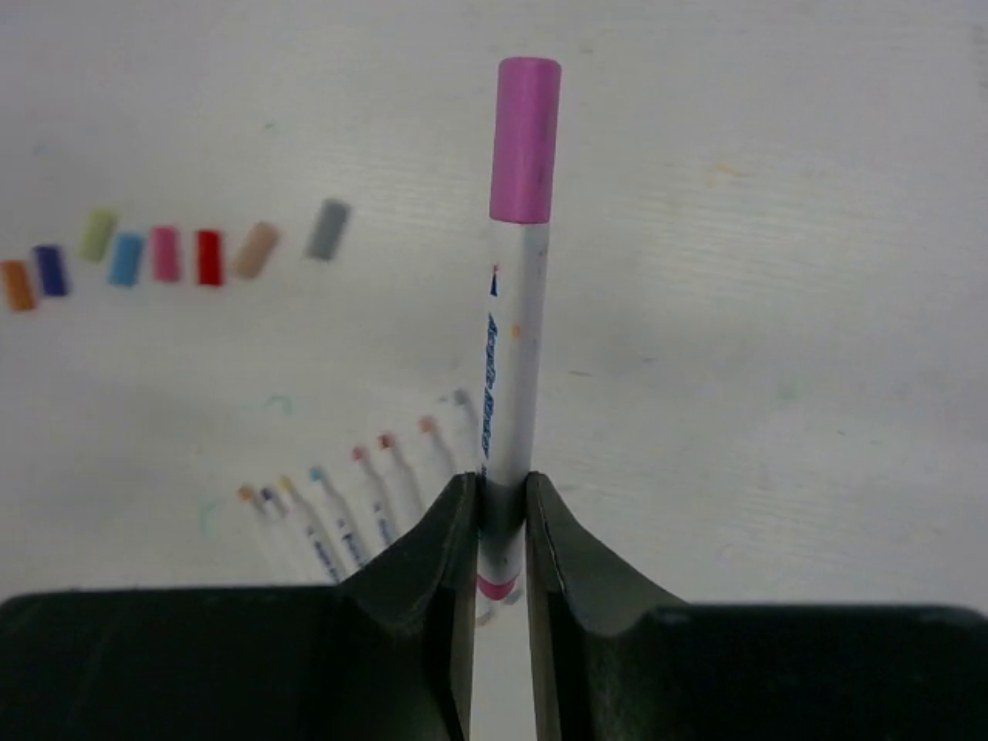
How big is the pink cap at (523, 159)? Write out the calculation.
Actual size: about 3.0 cm
Opposite edges: (519, 223), (531, 58)
Size in the image = sqrt((531 - 519)^2 + (223 - 58)^2) = 165 px
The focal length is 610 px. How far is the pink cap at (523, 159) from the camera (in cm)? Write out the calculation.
Depth = focal length * actual size / size in the image = 610 * 3.0 / 165 = 11.1 cm
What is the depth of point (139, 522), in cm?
37.9
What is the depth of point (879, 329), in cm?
25.7
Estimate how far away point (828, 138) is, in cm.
25.2
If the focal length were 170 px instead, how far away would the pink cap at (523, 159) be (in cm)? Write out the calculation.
Depth = focal length * actual size / size in the image = 170 * 3.0 / 165 = 3.1 cm
